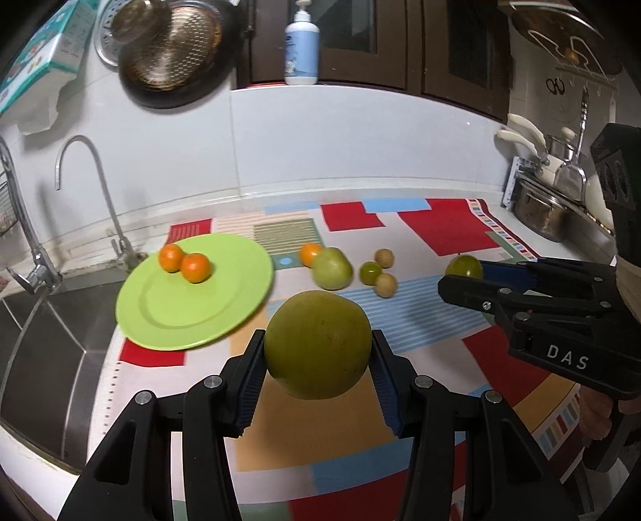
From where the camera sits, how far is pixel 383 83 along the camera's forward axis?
15.98 inches

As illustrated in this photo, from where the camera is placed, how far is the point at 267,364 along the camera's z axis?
102 mm

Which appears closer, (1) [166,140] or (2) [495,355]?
(2) [495,355]

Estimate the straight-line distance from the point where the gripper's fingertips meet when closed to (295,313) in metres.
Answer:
0.04

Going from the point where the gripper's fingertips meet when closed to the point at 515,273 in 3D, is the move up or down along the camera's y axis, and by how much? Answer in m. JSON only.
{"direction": "up", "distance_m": 0.034}

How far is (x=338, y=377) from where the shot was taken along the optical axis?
3.47 inches

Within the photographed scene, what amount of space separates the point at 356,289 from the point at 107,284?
43.1 cm

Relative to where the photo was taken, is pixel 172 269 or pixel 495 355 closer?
pixel 495 355

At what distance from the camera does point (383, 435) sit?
162 millimetres

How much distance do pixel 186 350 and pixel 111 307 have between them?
0.21 meters

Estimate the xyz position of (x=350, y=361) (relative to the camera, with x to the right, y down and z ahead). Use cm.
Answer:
(1.3, 3.4, 9.0)

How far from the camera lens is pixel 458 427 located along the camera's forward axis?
6.0cm

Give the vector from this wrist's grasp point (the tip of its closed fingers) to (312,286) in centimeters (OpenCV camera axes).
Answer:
(-0.6, -1.7, 17.2)

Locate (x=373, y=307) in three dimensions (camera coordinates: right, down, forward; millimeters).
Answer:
(63, 40, 275)

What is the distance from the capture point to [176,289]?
289mm

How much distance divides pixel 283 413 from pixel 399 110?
1.715 feet

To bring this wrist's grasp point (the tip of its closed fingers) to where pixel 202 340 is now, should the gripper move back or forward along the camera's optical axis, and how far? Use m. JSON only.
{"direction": "forward", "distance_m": 0.082}

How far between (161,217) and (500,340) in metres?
0.58

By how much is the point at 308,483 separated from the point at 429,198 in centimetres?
56.2

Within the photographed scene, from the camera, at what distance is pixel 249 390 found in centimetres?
7.8

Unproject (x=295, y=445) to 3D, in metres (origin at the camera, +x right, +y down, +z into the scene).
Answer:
(-0.018, 0.134, 0.157)

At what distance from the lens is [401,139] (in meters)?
0.43

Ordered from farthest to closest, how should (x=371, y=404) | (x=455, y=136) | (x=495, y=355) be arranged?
(x=455, y=136)
(x=495, y=355)
(x=371, y=404)

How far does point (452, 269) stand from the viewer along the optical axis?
14.7cm

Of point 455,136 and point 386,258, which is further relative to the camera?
point 455,136

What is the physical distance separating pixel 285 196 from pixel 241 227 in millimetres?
103

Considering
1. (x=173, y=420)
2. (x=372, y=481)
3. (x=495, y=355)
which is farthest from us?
(x=495, y=355)
